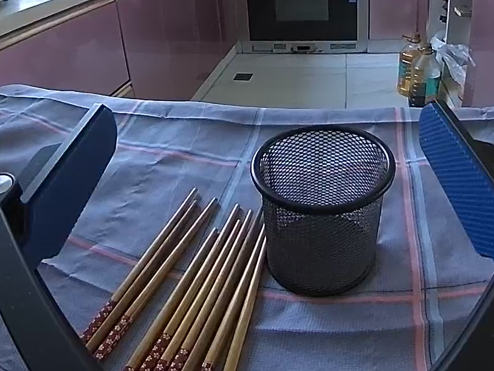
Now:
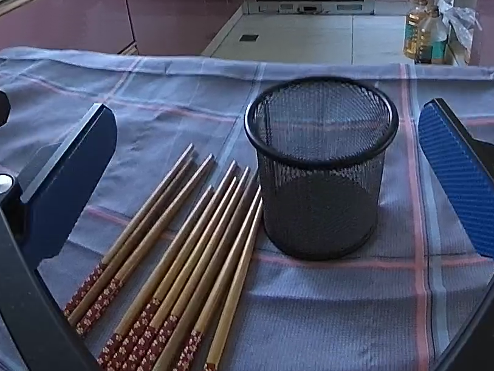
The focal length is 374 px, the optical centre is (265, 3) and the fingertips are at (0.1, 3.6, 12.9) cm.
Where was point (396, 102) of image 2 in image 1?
[392, 146]
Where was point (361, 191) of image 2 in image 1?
[361, 232]
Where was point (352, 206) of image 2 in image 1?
[351, 246]
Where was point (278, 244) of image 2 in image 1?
[282, 282]
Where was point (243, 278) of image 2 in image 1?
[250, 314]
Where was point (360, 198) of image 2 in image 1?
[359, 238]
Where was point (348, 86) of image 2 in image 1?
[347, 134]
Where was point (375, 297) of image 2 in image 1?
[375, 328]
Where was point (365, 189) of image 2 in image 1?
[364, 230]
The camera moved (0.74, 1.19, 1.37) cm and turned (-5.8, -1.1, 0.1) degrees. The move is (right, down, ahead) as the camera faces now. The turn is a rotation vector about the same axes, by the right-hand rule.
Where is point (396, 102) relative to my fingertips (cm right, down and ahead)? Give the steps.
Match in image 1: (392, 146)
Lens distortion: too large to triangulate
Depth ≈ 35.1 cm
Right of the camera ≈ 13.1 cm
Down from the camera ≈ 10.0 cm
From the fingertips = (right, down, depth) - fingertips = (13.1, 10.0, 35.1) - (0.1, 3.6, 12.9) = (13.0, 6.4, 22.2) cm
Is that point where the fingertips would close? no
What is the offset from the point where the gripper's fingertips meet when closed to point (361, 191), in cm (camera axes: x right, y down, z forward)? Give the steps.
Match in image 1: (361, 232)
Lens distortion: too large to triangulate
Depth ≈ 18.8 cm
Right of the camera ≈ 5.4 cm
Down from the camera ≈ 10.7 cm
From the fingertips = (right, down, depth) - fingertips = (5.4, 10.7, 18.8) - (0.1, 3.6, 12.9) = (5.3, 7.1, 5.9) cm
Is that point where the fingertips would close? no
